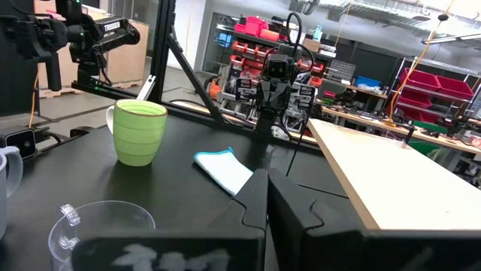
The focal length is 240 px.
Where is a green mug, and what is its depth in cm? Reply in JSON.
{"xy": [136, 117], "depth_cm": 40.6}
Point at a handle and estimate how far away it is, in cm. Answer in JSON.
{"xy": [10, 151], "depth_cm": 25.6}
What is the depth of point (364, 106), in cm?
271.9
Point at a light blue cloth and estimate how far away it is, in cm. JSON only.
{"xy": [224, 168], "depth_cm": 50.4}
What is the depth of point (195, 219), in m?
0.353
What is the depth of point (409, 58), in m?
2.796
